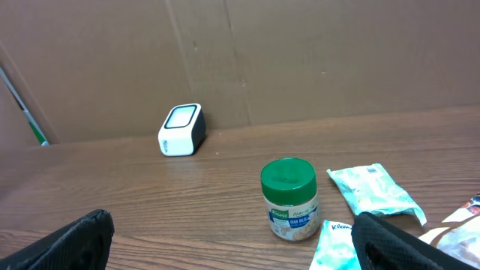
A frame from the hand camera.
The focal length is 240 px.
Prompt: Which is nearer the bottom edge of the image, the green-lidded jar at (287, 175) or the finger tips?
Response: the finger tips

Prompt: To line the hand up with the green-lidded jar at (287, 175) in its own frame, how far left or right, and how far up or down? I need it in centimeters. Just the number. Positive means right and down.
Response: [+5.7, +9.2]

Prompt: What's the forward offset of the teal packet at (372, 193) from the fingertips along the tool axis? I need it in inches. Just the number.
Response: 7.0

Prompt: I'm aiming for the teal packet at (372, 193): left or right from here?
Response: right

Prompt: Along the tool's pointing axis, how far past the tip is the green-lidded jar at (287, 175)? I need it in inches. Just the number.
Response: 6.6

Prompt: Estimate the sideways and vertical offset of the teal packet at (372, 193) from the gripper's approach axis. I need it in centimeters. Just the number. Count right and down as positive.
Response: [+17.0, +12.6]

